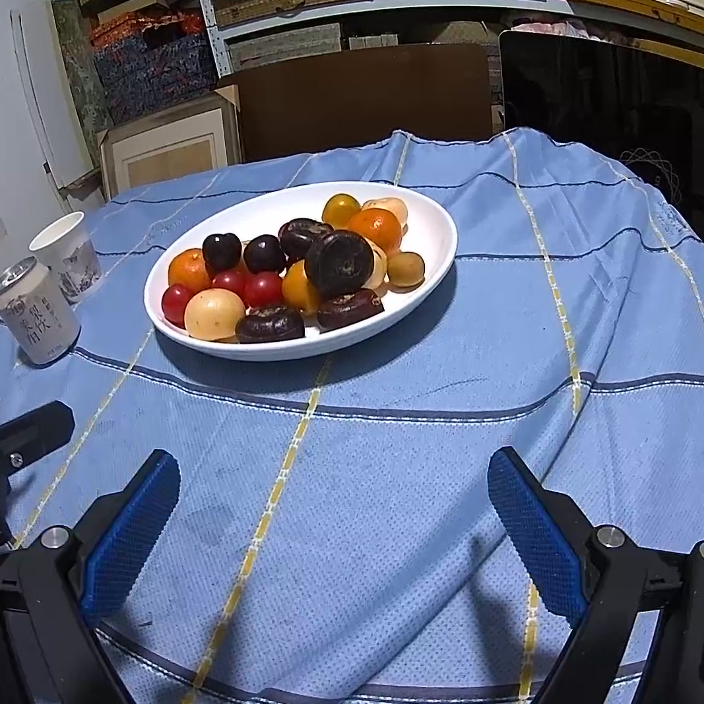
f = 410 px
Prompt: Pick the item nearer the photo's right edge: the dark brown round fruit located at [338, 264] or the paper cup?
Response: the dark brown round fruit

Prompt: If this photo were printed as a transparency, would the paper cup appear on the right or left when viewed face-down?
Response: right

